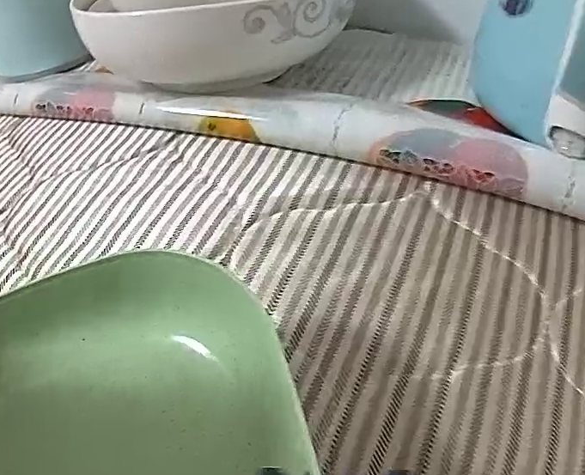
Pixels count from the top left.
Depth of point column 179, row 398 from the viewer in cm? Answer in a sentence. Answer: I'd estimate 16.4 cm.
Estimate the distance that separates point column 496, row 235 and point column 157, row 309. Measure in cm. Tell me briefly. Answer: Best guess: 16.6 cm.
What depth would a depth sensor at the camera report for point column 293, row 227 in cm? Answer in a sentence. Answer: It's about 25.9 cm away.
